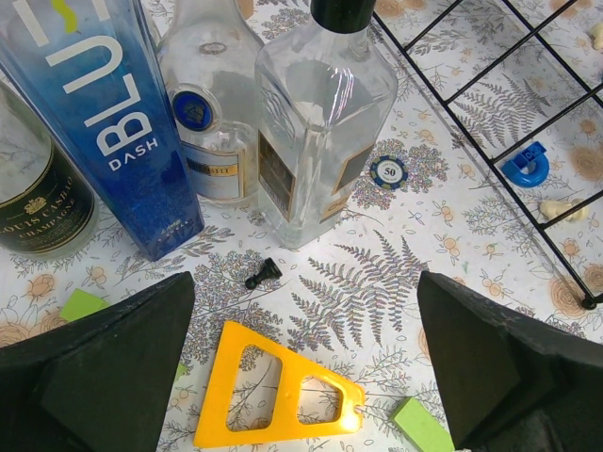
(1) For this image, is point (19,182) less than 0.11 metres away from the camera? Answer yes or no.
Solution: No.
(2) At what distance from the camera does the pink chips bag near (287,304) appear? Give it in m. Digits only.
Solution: Not in the image.
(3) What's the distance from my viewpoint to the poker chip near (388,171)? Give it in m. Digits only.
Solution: 0.425
